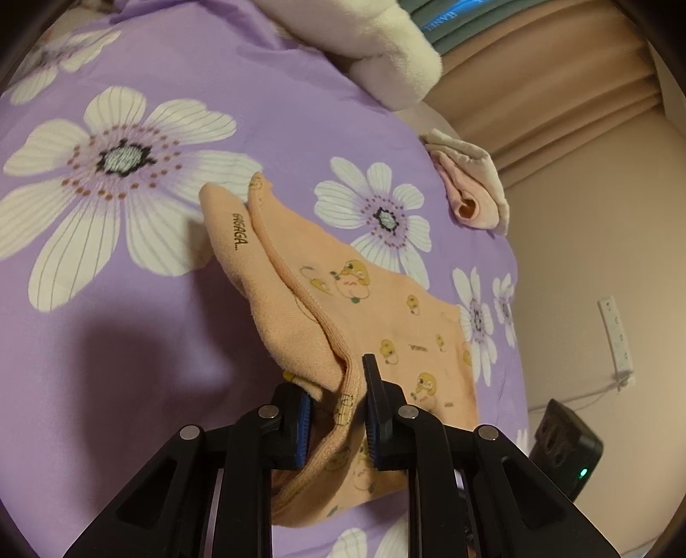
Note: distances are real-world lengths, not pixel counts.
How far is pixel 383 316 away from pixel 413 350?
55mm

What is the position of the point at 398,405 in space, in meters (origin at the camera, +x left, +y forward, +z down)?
(-0.019, 0.083, 0.038)

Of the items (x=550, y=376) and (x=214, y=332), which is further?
(x=550, y=376)

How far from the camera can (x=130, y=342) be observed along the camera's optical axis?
11.4 centimetres

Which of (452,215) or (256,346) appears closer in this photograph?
(256,346)

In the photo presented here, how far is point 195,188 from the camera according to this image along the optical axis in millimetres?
180

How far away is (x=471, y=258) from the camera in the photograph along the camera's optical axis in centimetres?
54.7

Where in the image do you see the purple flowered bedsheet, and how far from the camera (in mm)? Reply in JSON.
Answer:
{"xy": [127, 343], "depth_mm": 113}

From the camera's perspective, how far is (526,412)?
1.967 feet

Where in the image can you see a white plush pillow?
(386, 47)

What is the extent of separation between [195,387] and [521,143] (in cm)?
171.1

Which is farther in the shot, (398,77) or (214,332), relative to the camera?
(398,77)

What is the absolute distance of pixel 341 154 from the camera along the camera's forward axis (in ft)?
1.185

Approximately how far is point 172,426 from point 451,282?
46.5 centimetres

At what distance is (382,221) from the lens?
0.366 metres

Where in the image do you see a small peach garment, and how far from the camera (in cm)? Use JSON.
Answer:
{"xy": [376, 313], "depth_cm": 25.8}

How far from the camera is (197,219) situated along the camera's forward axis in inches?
6.83

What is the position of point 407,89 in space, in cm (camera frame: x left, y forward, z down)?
(-11.1, 34.1, -34.8)

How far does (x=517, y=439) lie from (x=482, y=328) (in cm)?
32.6

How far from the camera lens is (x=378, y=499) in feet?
0.593
